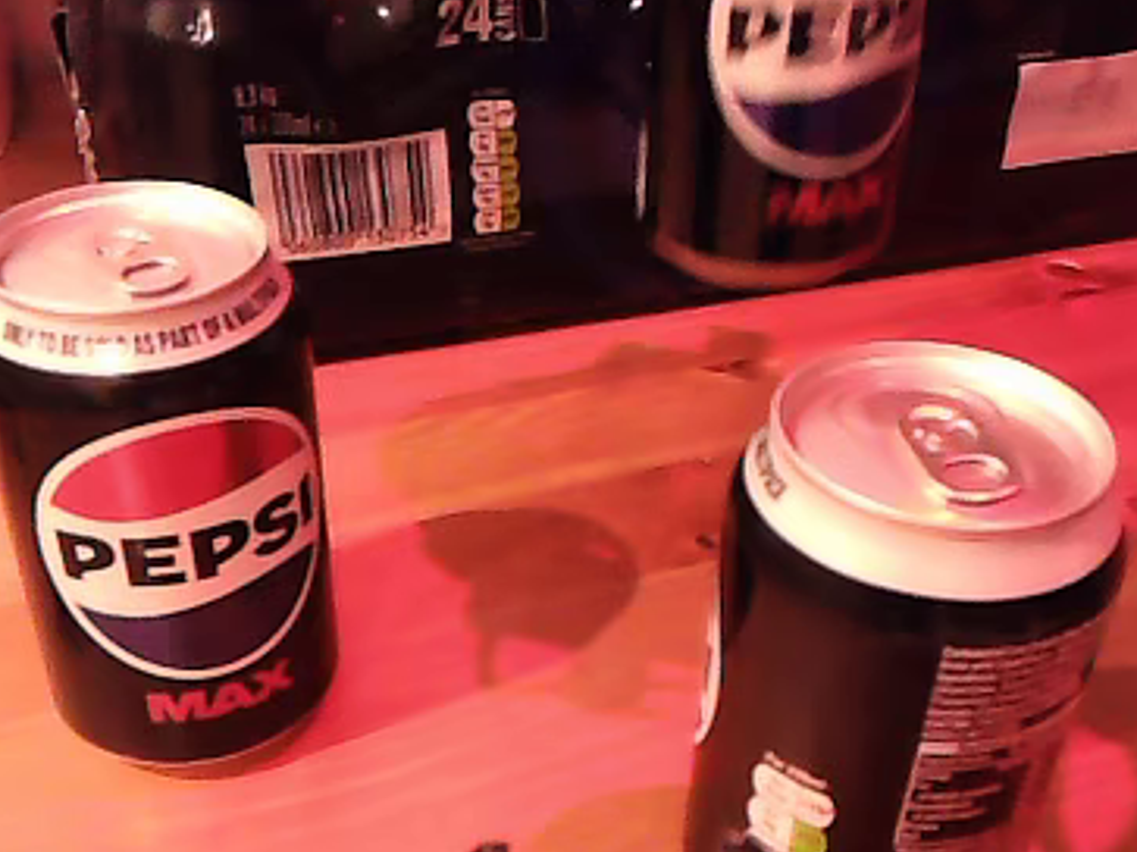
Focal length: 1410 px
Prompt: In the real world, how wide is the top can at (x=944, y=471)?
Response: 6 centimetres

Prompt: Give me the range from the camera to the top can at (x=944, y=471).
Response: 22 centimetres

